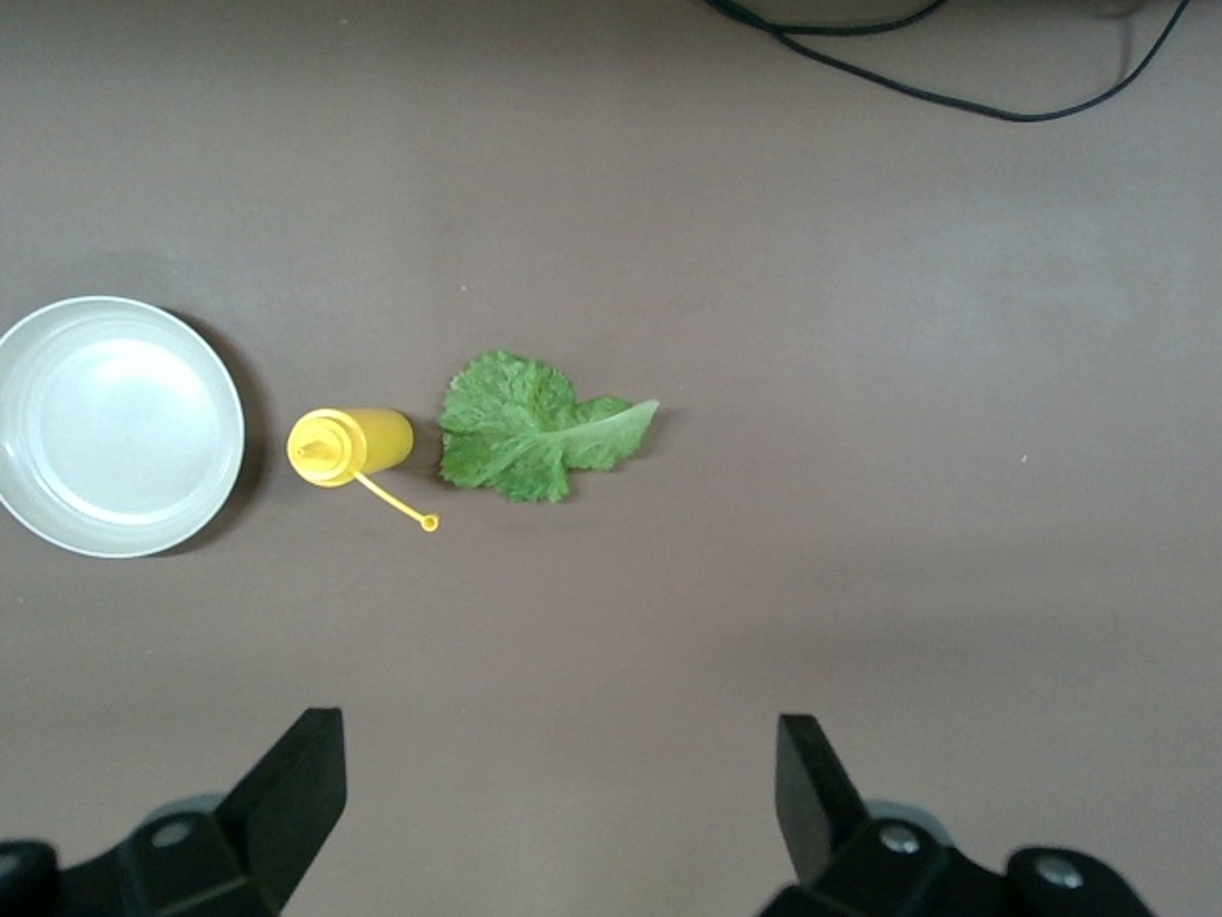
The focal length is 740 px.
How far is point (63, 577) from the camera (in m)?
0.587
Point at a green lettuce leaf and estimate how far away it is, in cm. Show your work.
Position in the image: (516, 425)
Edges: (443, 404), (614, 464)
Size in the image = sqrt((614 - 443)**2 + (464 - 404)**2) = 181 px
Real size ~ 14.1 cm
Distance = focal length * real size / size in the image = 740 * 14.1 / 181 = 57.6 cm
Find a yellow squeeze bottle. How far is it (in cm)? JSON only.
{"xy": [337, 447], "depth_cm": 43.6}
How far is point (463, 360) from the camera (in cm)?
58.7
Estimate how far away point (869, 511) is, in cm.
61.1
